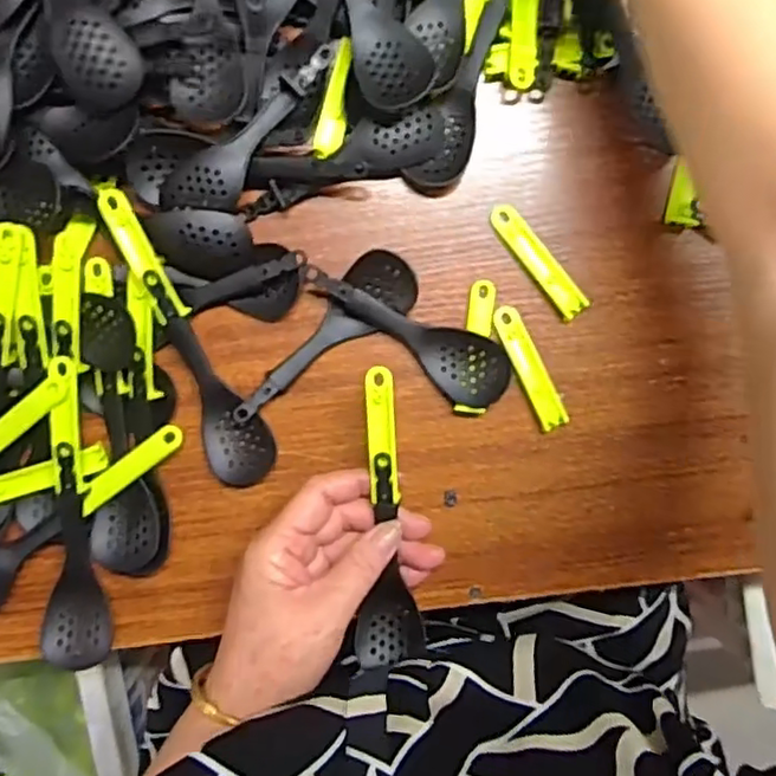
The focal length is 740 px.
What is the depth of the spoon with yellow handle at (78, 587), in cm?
41.5
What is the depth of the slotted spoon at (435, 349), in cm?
42.2
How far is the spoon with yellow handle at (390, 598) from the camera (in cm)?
41.1
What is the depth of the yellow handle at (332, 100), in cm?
40.7
